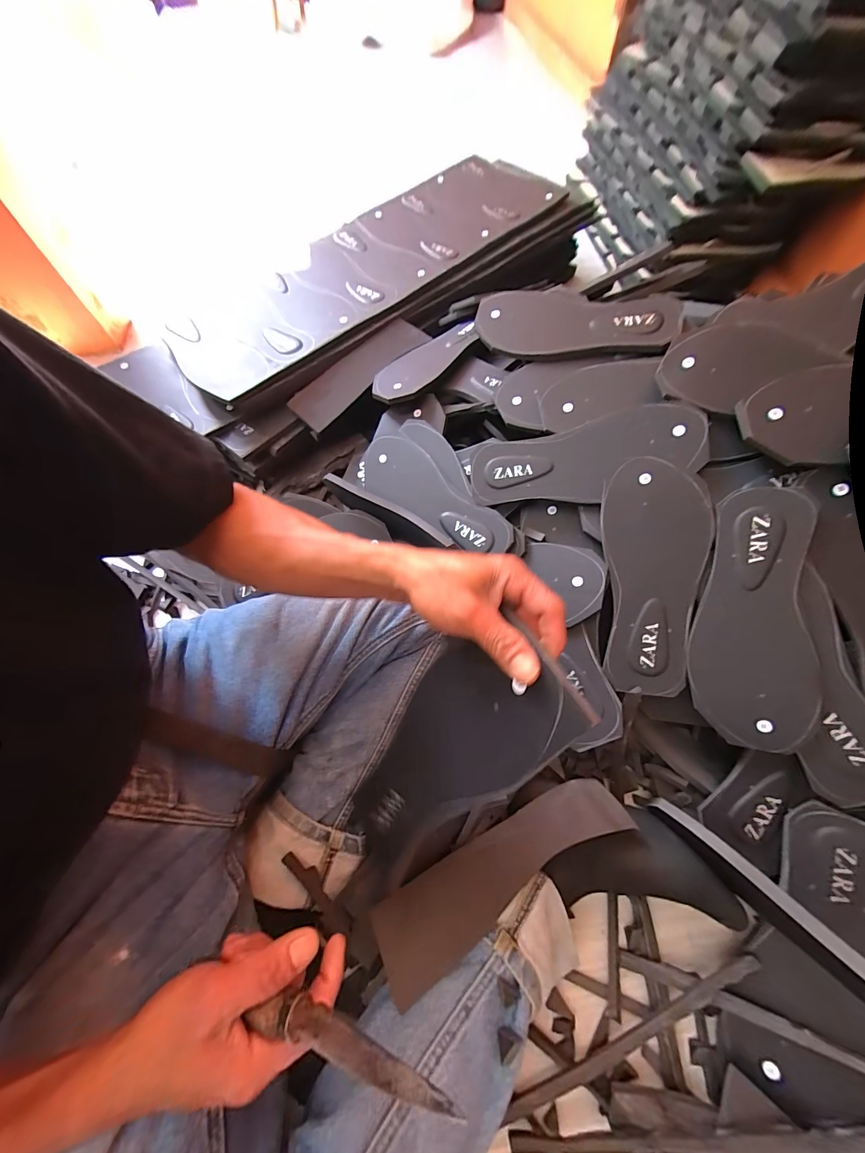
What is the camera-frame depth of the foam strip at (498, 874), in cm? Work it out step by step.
Edges: (384, 969), (607, 790)
Physical span parallel to the image plane ≈ 27.1 cm
Apparent span = √((607 - 384)² + (969 - 790)²) = 286 px
Focal length ≈ 380 px
Depth = focal length × physical span / apparent span = 380 × 27.1 / 286 = 36.0 cm
